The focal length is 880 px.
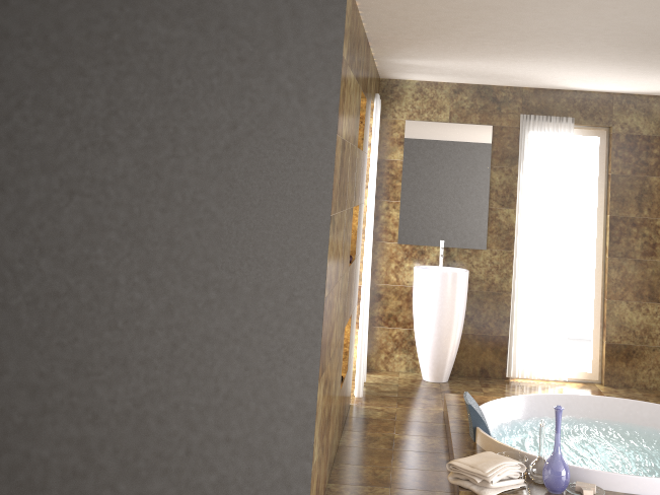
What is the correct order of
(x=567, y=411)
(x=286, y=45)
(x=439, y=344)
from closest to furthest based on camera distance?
1. (x=286, y=45)
2. (x=567, y=411)
3. (x=439, y=344)

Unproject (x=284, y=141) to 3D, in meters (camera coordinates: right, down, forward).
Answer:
(-0.21, -0.47, 3.94)

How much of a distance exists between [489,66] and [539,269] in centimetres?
206

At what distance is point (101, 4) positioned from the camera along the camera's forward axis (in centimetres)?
397

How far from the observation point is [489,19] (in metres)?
4.57

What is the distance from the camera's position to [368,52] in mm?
5712

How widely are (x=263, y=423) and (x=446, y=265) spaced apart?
3.95 meters

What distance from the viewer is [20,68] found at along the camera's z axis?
13.2ft

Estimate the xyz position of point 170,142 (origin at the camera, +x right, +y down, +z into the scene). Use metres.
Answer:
(-0.71, -0.47, 3.98)

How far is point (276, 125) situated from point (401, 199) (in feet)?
12.7

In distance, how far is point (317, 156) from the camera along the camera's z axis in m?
3.92

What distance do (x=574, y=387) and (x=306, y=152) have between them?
4484 mm

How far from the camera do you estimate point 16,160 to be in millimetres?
4051

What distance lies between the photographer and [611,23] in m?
4.42

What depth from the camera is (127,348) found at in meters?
4.06

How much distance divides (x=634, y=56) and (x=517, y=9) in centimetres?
155

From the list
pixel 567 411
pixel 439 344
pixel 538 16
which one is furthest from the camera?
pixel 439 344

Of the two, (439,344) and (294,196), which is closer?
(294,196)

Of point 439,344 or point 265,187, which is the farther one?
point 439,344

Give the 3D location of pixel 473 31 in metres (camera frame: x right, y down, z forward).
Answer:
(0.84, -1.24, 4.98)

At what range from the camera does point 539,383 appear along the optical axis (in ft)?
25.0

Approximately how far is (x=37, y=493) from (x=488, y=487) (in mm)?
2063
